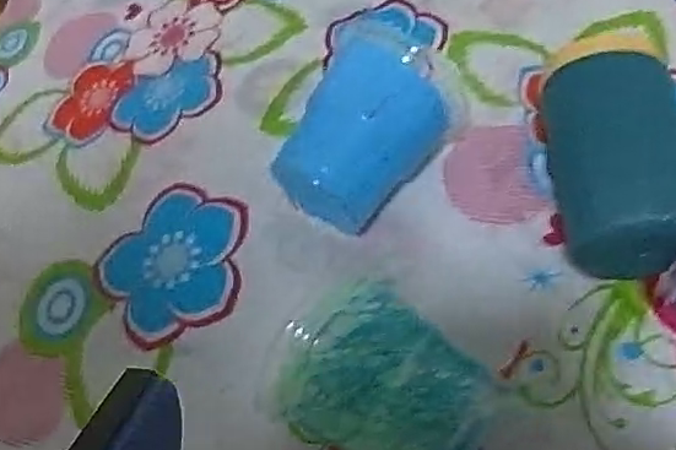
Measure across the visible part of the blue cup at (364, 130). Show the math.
Physical span: about 6.4 cm
Opposite edges: (307, 99), (426, 164)
Span in pixels = sqrt((426 - 307)^2 + (164 - 99)^2) = 136 px
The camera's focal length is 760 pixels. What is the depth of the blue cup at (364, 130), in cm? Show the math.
Distance from the camera = focal length * physical span / span in pixels = 760 * 6.4 / 136 = 35.8 cm
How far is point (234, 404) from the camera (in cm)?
31.9
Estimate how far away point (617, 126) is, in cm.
32.5
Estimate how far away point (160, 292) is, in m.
0.36
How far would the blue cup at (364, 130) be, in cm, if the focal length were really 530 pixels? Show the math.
Distance from the camera = focal length * physical span / span in pixels = 530 * 6.4 / 136 = 24.9 cm
